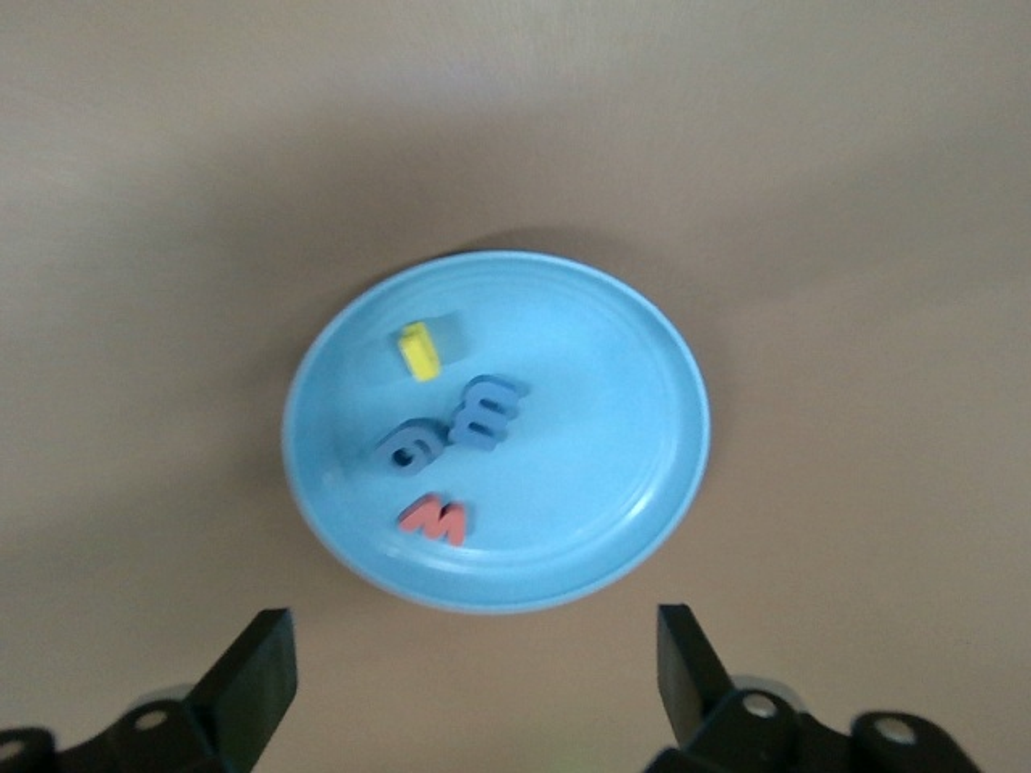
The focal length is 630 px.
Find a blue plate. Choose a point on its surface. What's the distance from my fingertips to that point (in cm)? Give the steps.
Where the fingertips would meet: at (478, 616), depth ≈ 16.4 cm
Blue plate: at (592, 479), depth ≈ 33.0 cm
Forward = object depth - fingertip depth = 33.0 - 16.4 = 16.6 cm
Right of the fingertips ≈ 4.9 cm
Down from the fingertips ≈ -1.2 cm
Straight-line distance = sqrt(forward^2 + right^2 + down^2) = sqrt(16.6^2 + 4.9^2 + (-1.2)^2) = 17.3 cm
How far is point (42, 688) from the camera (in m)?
0.381
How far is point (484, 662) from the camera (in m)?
0.393
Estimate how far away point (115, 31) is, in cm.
23.0
